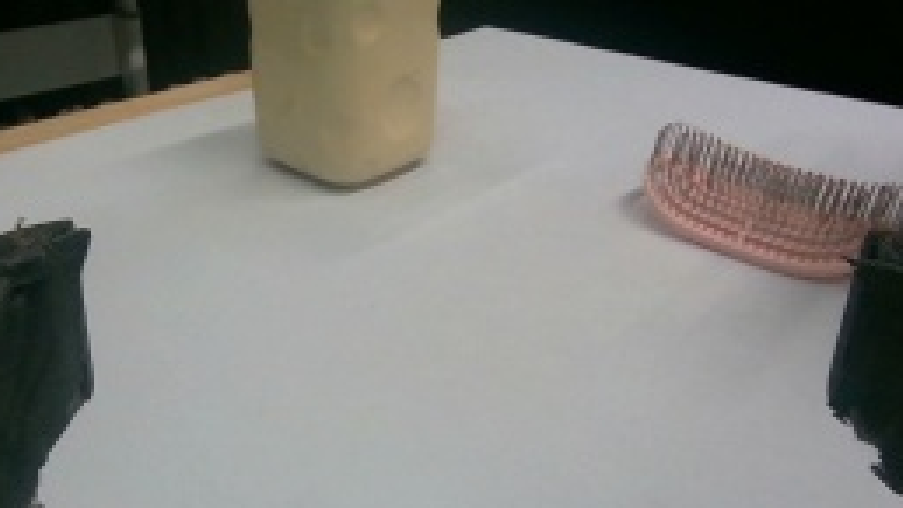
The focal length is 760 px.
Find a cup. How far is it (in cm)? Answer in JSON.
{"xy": [344, 5], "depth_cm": 35.7}
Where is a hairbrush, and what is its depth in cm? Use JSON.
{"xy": [789, 215], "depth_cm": 35.8}
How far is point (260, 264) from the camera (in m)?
0.336
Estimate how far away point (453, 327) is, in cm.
29.6
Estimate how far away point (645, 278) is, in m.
0.332
